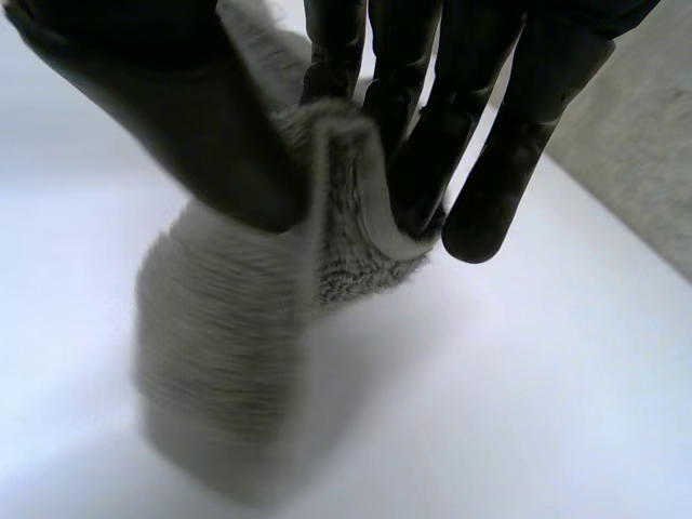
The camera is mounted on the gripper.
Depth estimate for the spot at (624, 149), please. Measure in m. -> 0.57 meters.
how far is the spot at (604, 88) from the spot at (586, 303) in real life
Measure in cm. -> 34 centimeters.
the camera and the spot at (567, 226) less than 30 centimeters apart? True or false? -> False.
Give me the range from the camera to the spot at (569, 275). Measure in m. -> 0.43 meters.
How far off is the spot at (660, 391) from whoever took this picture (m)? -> 0.36 meters.
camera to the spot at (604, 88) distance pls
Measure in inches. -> 23 inches.
